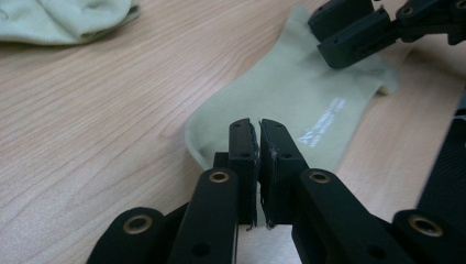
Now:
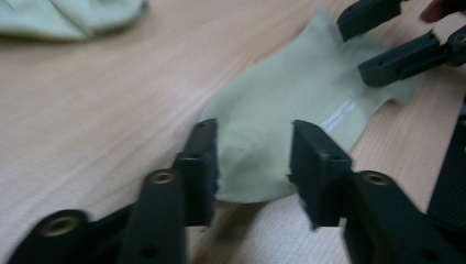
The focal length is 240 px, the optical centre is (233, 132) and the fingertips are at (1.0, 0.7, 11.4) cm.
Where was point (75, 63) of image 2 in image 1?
[67, 67]
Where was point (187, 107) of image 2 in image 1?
[175, 109]
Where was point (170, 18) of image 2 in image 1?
[160, 21]
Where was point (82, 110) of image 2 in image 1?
[73, 114]
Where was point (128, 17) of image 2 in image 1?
[116, 21]
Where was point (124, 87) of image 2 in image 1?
[114, 91]
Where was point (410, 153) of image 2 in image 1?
[401, 151]
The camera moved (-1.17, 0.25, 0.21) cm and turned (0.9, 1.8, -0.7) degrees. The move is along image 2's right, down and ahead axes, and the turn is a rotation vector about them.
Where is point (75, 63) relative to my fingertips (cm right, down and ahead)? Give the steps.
Match in image 1: (67, 67)
Lens distortion: small
Corrected for the turn = (67, 67) rotated by (-0.9, -1.8, 0.7) degrees = (57, 68)
Shift in x = 57 - 75 = -18 px
Pixels from centre = 57 - 233 = -176 px
Depth = (focal length * move right - pixels from centre * move ahead) / shift = (240 * (-1.17) - (-176) * 0.21) / (-18) = (-280.8 - (-36.96)) / (-18) = -243.84 / (-18) = 13.5 cm
Right of the camera ~ -9.0 cm
Down from the camera ~ -4.0 cm
From the fingertips = (right, down, depth) - fingertips = (-9.0, -4.0, 13.5) - (1.0, 0.7, 11.4) = (-10.0, -4.7, 2.1) cm
Between the fingers? no
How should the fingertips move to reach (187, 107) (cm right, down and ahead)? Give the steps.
Match in image 1: (175, 109)
Lens distortion: small
Corrected for the turn = (175, 109) rotated by (-0.9, -1.8, 0.7) degrees = (167, 112)
Shift in x = 167 - 187 = -20 px
Pixels from centre = 167 - 233 = -66 px
Depth = (focal length * move right - pixels from centre * move ahead) / shift = (240 * (-1.17) - (-66) * 0.21) / (-20) = (-280.8 - (-13.86)) / (-20) = -266.94 / (-20) = 13.3 cm
Right of the camera = (x - centre x) * depth / focal length = (187 - 233) * 13.3 / 240 = -2.5 cm
Down from the camera = (y - centre y) * depth / focal length = (107 - 132) * 13.3 / 240 = -1.4 cm
From the fingertips = (right, down, depth) - fingertips = (-2.5, -1.4, 13.3) - (1.0, 0.7, 11.4) = (-3.5, -2.1, 1.9) cm
Between the fingers? no
